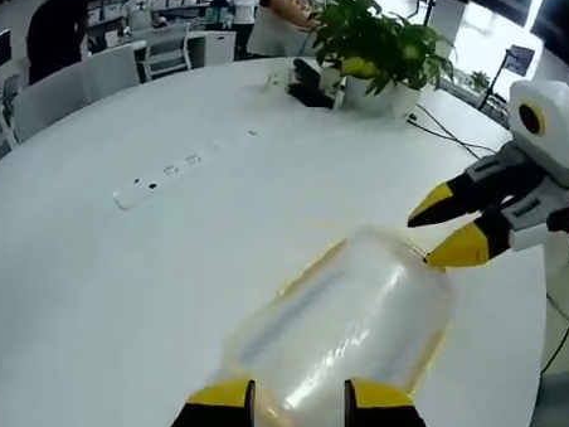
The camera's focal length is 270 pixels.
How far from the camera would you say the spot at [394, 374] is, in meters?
0.191 meters
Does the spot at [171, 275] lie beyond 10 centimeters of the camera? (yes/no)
yes
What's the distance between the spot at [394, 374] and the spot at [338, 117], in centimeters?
53.8 centimeters
